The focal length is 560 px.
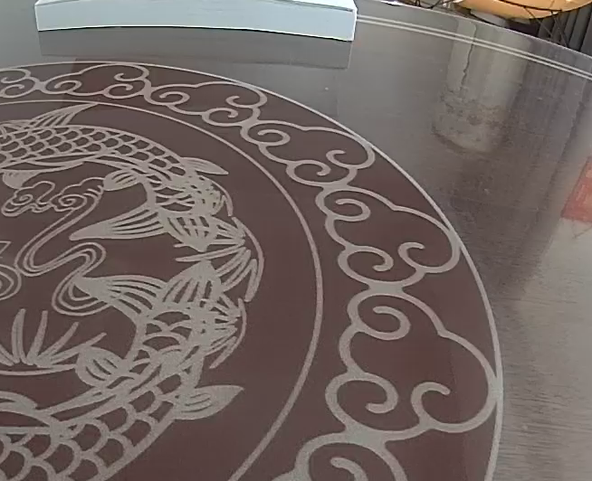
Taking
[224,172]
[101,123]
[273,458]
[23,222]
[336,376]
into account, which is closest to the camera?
[273,458]

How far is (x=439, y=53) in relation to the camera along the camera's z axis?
1.189 ft

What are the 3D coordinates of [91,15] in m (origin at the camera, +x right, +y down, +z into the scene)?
(-0.124, -0.156, 0.332)

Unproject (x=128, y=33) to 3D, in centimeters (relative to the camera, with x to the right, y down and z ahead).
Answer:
(-9.9, -13.6, 32.8)

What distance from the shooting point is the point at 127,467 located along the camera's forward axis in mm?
115

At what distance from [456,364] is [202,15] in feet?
0.914

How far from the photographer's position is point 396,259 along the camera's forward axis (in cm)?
18.5

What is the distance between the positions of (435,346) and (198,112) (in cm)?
15.1

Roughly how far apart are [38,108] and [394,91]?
0.181 meters

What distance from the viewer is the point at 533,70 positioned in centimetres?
38.6

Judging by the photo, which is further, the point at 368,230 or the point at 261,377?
the point at 368,230

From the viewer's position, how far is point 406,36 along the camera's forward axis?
0.380 m

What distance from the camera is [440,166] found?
238mm

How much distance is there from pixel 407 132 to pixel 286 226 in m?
0.101

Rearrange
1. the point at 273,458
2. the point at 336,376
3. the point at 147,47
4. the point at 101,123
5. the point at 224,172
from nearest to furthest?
the point at 273,458, the point at 336,376, the point at 224,172, the point at 101,123, the point at 147,47

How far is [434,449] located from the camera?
13.1 centimetres

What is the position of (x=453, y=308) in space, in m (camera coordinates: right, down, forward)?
(0.050, 0.020, 0.171)

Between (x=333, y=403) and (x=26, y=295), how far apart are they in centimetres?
9.4

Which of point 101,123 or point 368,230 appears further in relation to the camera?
point 101,123

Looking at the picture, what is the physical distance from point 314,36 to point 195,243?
0.223 meters

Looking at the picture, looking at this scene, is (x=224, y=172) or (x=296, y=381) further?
(x=224, y=172)

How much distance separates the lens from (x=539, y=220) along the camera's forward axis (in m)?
0.222

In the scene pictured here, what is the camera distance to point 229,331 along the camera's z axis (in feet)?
0.495
